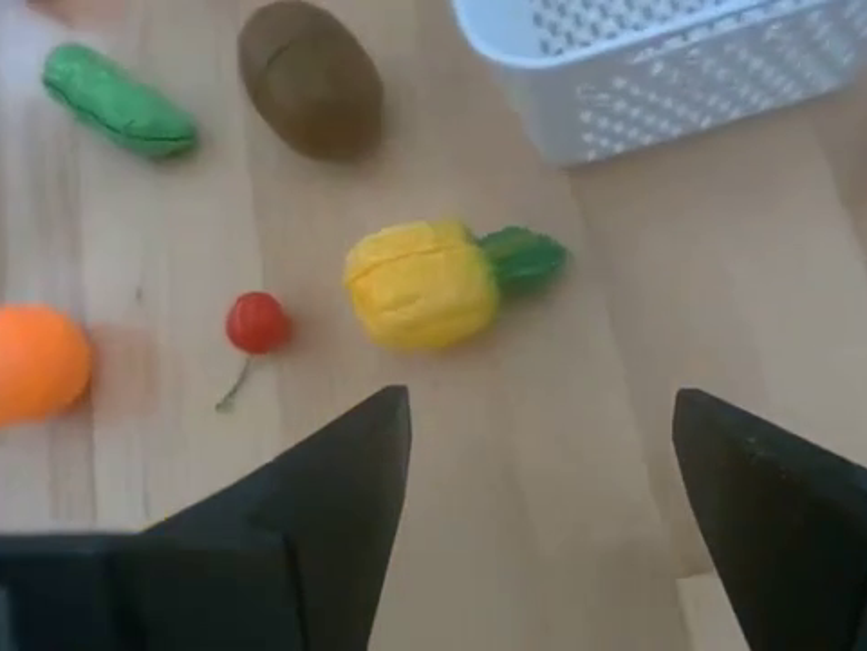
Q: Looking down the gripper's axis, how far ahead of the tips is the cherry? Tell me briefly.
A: 0.129 metres in the pointing direction.
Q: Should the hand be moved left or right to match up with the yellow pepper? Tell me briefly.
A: Looks like left.
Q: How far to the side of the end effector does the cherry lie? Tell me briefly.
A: Something like 0.109 metres left.
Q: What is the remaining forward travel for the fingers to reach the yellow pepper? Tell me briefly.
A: 0.099 metres more.
